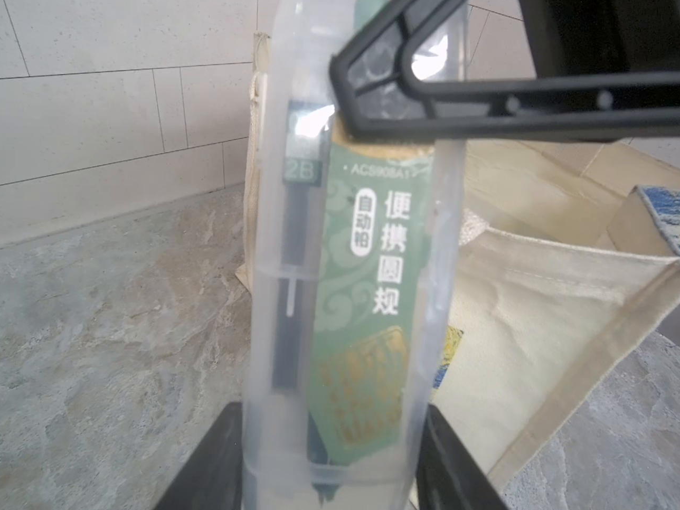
- the canvas bag @ (x=535, y=353) left-right offset (inches; count right as positive): 5
- end effector to the canvas bag @ (x=535, y=353) axial (inches): 3
